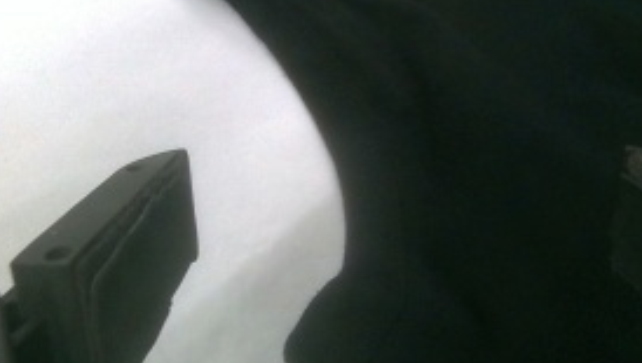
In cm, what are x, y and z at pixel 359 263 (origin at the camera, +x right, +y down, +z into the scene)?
(1.1, 2.3, 14.5)

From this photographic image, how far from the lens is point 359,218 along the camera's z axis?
0.15 metres

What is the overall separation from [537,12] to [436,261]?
0.11 m

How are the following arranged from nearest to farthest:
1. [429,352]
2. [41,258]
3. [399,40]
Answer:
1. [41,258]
2. [429,352]
3. [399,40]

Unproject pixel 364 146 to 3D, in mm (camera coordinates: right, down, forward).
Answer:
(14, -11, 160)

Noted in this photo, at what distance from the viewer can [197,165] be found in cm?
15.8

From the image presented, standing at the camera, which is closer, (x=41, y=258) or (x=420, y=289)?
(x=41, y=258)

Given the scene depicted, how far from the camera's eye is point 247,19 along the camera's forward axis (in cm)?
18.0

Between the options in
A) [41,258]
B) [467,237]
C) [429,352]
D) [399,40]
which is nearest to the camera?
[41,258]

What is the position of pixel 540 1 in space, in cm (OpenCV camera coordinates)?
(8.6, -7.0, 18.9)

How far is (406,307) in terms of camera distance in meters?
0.13

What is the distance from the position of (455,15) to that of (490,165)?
61 mm

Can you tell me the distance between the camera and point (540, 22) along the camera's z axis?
0.607ft

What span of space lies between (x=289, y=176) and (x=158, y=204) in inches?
3.00

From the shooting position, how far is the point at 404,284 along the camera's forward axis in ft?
0.45

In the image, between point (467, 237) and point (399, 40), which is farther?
point (399, 40)

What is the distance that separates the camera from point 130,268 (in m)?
0.07

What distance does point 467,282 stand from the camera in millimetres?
141

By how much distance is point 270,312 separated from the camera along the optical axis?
0.14 metres

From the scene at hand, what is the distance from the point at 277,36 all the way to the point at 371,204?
0.07 meters

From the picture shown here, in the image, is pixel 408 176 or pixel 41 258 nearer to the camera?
pixel 41 258

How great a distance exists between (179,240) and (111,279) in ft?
0.08
